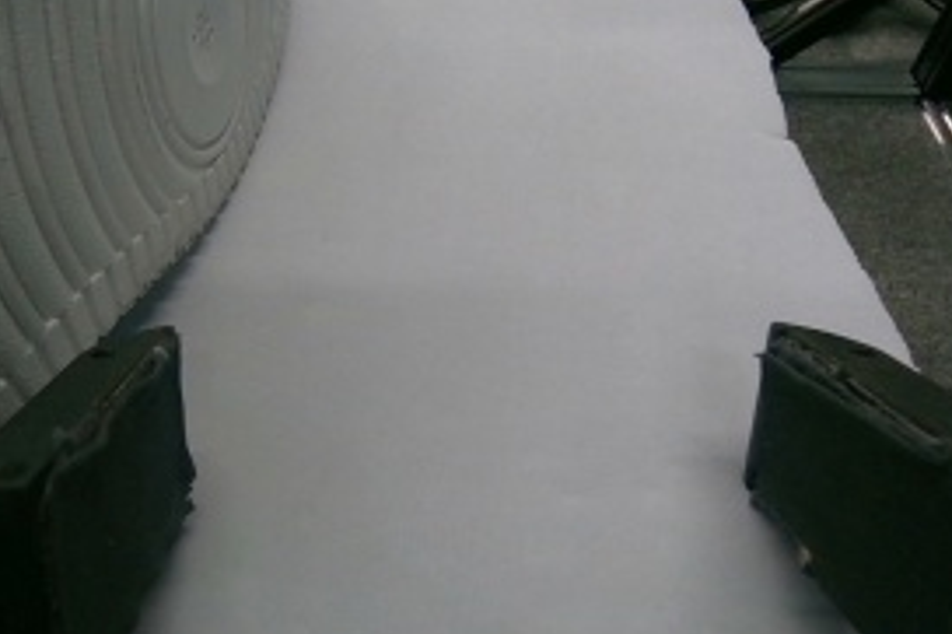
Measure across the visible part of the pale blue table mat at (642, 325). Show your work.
Actual span: about 10.6 cm
Edge pixels: (180, 325), (894, 325)
Apparent span = 894 - 180 = 714 px
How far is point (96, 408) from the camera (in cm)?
7.1
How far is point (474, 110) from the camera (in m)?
0.16
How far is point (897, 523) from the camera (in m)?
0.07
